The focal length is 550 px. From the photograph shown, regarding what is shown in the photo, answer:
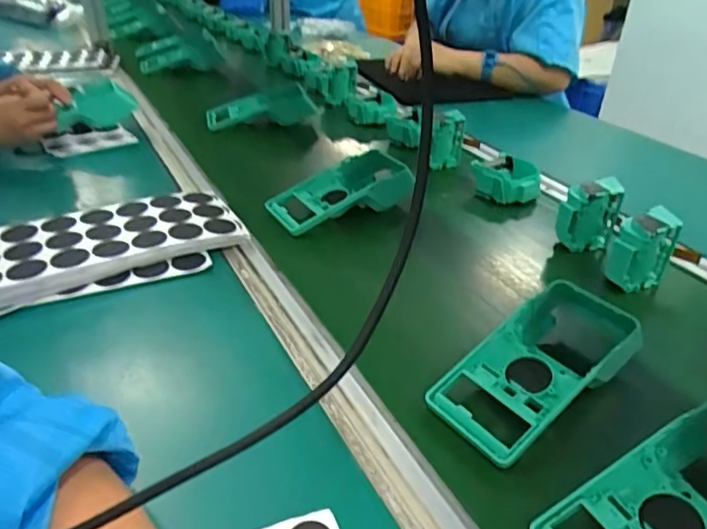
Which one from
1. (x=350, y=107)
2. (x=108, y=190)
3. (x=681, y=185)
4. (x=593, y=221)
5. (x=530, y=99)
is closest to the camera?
(x=593, y=221)

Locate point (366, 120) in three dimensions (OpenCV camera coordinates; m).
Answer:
(0.024, -0.257, 0.981)

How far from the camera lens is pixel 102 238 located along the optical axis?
570 millimetres

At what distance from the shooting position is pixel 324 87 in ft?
3.603

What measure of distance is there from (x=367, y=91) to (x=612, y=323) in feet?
2.712

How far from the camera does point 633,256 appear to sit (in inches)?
21.68

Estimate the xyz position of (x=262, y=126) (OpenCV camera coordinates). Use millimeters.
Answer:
(-161, -244, 974)

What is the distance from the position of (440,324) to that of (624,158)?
1.852 feet

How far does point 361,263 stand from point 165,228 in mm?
217

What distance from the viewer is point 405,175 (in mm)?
713

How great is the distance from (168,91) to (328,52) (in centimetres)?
44.2

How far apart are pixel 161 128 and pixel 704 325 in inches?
32.20

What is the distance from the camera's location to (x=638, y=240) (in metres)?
0.543

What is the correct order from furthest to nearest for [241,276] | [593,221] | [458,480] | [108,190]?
[108,190] > [593,221] > [241,276] > [458,480]

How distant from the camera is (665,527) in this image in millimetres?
337

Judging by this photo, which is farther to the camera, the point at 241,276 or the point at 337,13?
the point at 337,13

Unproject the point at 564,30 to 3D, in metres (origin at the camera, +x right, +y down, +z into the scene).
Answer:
(0.397, -0.441, 1.039)

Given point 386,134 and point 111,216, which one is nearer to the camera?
point 111,216

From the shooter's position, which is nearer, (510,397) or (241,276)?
(510,397)

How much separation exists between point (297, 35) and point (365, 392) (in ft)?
4.706

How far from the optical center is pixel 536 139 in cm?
104.6

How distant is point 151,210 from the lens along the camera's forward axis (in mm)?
618

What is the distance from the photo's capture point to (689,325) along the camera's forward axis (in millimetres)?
551
